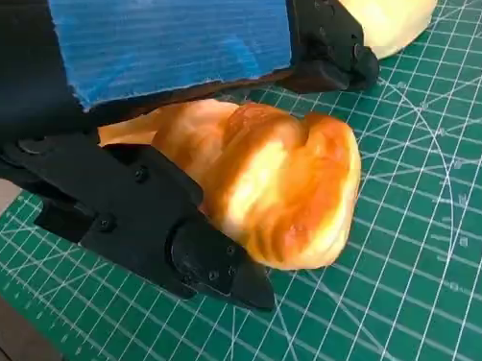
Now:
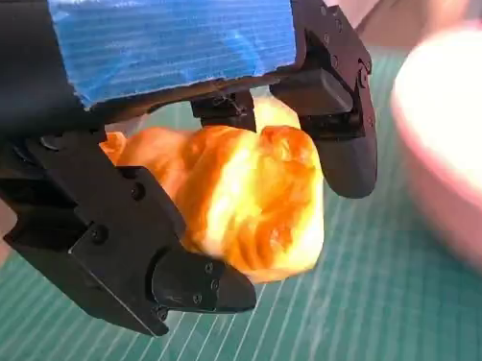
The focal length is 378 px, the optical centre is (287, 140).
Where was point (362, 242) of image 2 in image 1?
out of view
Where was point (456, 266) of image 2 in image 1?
out of view
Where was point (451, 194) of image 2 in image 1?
out of view
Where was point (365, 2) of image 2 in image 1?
out of view
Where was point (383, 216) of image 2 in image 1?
out of view
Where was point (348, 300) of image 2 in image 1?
out of view
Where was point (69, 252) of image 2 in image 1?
on the gripper
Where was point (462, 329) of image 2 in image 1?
out of view
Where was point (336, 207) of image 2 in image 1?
out of view
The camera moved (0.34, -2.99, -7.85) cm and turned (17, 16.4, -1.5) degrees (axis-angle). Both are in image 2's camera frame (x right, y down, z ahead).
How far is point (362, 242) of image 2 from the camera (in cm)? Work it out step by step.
Match in image 1: out of view, so can't triangulate
Estimated depth ≈ 24.8 cm
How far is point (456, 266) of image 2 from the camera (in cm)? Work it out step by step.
Match in image 1: out of view, so can't triangulate
Estimated depth ≈ 23.2 cm
